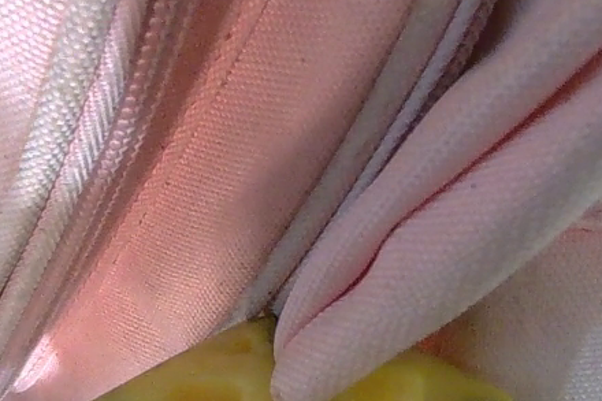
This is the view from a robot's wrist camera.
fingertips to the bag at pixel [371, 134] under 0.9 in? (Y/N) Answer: N
